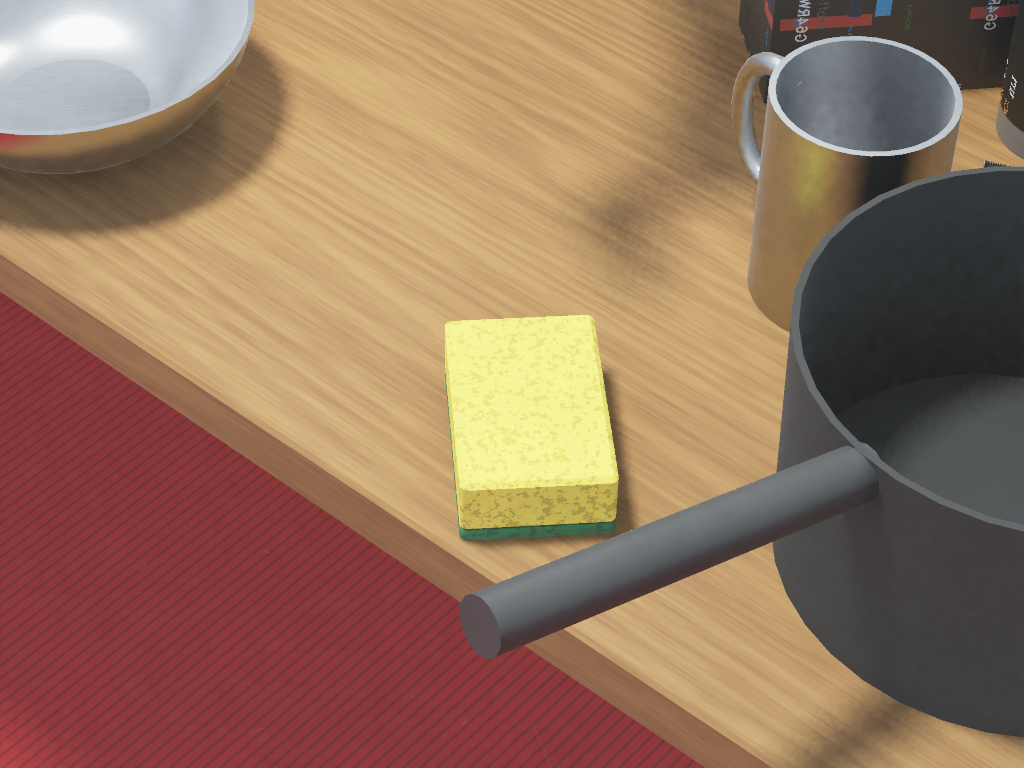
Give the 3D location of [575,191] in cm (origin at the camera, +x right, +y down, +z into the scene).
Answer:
(3.0, -9.0, 113.8)

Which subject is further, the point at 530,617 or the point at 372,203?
the point at 372,203

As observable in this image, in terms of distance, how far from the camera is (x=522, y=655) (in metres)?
1.75

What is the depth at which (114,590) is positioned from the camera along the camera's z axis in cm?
178.4

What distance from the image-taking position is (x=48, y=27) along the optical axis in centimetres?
120.2

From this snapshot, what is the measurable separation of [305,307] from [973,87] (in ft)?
1.17

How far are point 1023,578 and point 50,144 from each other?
0.47 m

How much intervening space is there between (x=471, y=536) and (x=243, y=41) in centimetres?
27.9

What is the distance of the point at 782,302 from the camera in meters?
1.06

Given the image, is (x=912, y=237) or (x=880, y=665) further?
(x=912, y=237)

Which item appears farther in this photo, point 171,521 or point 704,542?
point 171,521

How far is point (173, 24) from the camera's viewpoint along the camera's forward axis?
1.19 metres

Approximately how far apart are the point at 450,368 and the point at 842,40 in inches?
8.72

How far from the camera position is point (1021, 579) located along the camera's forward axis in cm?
85.4

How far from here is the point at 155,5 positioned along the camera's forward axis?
3.934ft

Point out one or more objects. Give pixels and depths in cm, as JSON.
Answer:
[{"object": "mug", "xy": [824, 177], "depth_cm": 100.5}]

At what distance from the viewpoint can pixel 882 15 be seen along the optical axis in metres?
1.16

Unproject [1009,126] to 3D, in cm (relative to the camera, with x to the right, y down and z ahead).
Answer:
(23.6, -12.2, 115.8)
